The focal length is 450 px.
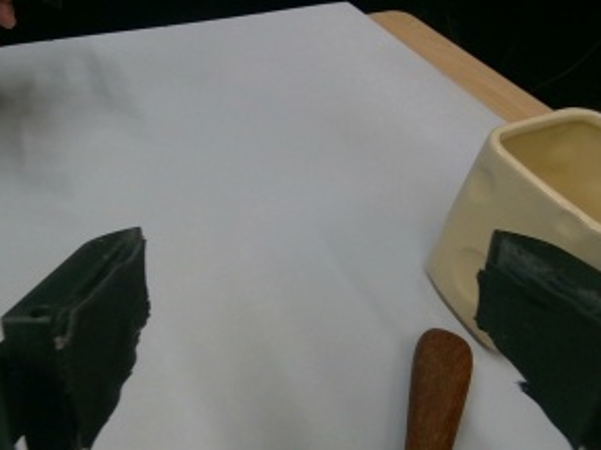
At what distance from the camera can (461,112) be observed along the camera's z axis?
442 mm

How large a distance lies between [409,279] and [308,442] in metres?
0.124

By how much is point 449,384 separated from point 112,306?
7.94 inches

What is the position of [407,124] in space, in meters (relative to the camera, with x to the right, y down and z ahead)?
(0.097, -0.091, 0.419)

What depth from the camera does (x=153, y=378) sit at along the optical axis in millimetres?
233

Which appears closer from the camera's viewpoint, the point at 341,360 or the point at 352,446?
the point at 352,446

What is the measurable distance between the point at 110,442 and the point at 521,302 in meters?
0.204

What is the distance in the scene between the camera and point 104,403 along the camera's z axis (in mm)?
71

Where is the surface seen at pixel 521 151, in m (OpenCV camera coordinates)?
(0.117, -0.039, 0.248)

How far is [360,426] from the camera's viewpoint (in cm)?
22.9

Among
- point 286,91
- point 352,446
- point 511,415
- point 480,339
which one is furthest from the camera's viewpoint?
point 286,91

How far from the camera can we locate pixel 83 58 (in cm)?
44.8

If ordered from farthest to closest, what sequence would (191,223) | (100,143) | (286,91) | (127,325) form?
(286,91)
(100,143)
(191,223)
(127,325)

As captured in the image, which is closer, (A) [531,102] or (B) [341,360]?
(B) [341,360]

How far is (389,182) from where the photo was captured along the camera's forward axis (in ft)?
1.186

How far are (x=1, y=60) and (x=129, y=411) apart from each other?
39.7 centimetres

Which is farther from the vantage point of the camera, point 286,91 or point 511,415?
point 286,91

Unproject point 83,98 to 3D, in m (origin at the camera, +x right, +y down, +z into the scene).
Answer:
(-0.200, -0.117, 0.400)

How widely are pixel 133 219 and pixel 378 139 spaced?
21.9 cm

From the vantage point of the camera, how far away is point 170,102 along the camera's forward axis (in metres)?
0.408

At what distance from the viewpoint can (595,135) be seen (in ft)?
0.814

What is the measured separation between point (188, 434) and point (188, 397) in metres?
0.019

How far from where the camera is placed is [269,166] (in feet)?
1.181
